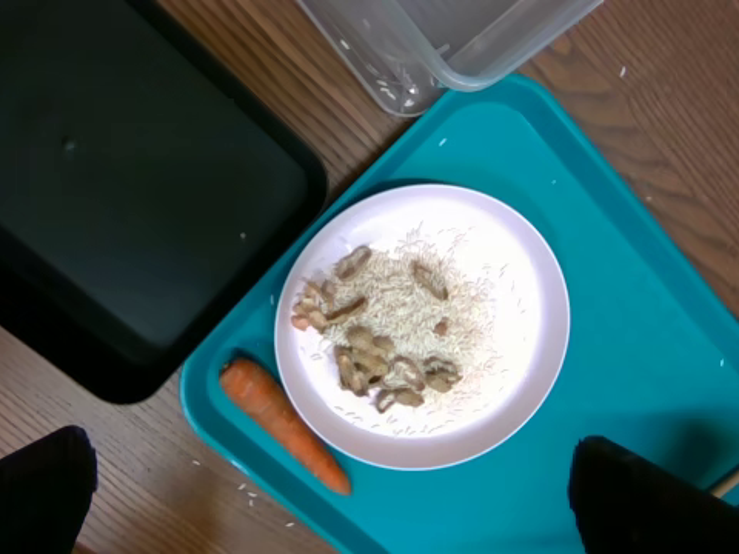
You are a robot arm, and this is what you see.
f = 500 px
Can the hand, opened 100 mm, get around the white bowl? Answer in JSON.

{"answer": false}

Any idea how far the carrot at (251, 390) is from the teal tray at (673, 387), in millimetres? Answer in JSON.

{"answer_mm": 298}

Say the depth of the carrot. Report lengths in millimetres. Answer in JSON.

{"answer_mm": 307}

